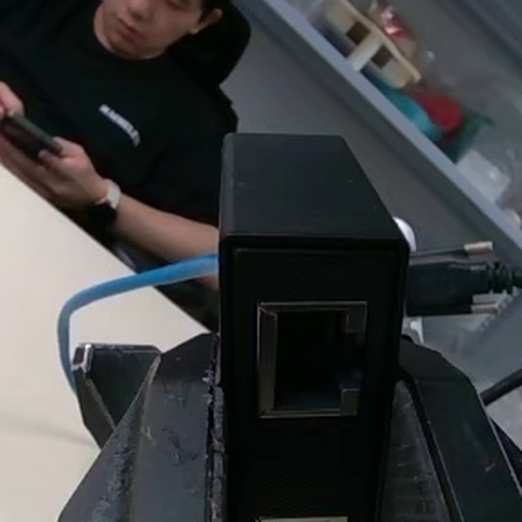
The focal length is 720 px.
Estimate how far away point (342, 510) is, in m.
0.09
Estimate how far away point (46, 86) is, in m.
1.01
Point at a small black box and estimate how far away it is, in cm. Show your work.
Pixel: (314, 252)
Edges: (223, 386), (393, 386)
Span in the image = 393 - 223 = 170 px
Physical span ≈ 1.9 cm
Depth = focal length × physical span / span in the image = 720 × 1.9 / 170 = 8.0 cm
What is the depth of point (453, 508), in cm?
6.4
